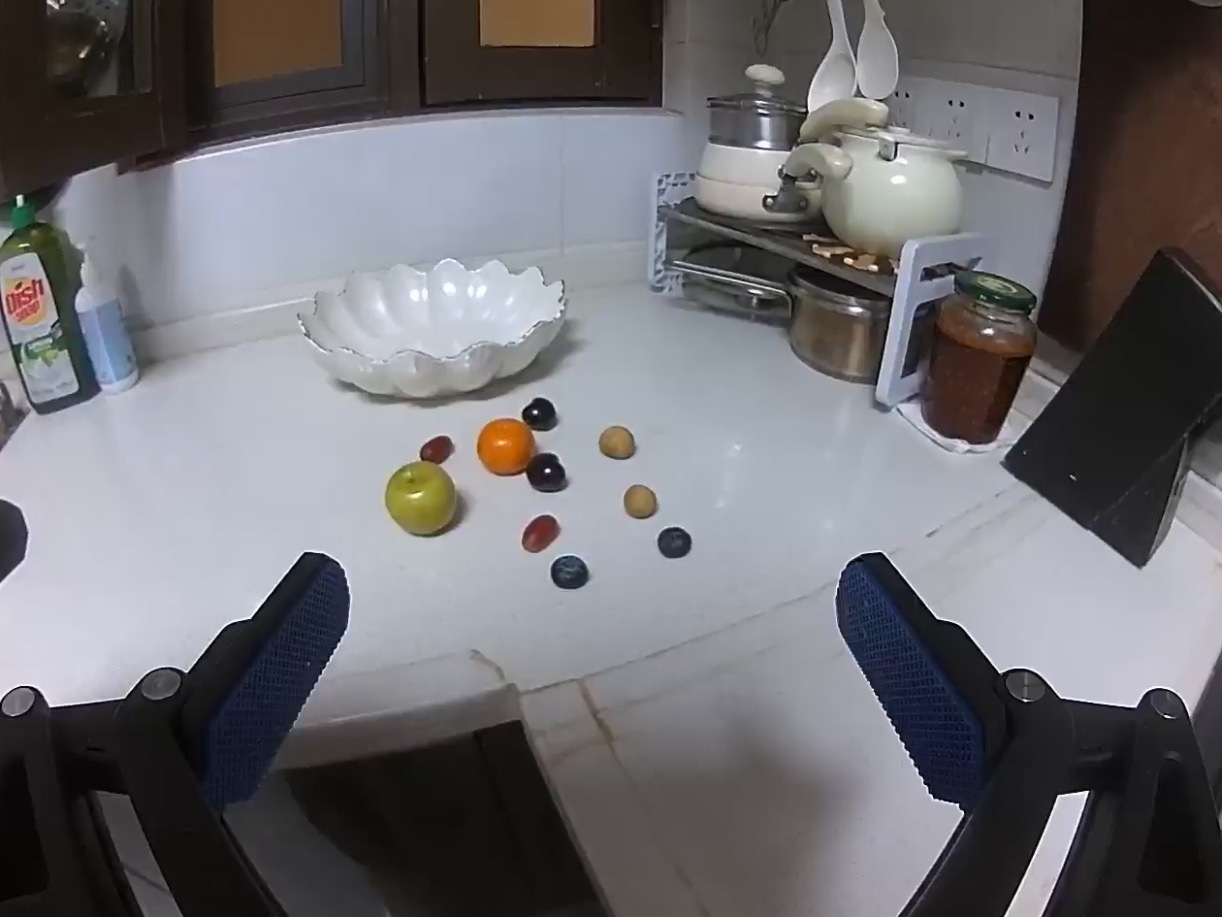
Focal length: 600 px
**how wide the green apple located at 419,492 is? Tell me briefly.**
5 cm

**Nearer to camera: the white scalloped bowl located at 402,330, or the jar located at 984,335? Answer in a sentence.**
It looks like the jar is nearer.

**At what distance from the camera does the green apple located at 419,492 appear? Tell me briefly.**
Somewhere near 37 cm.

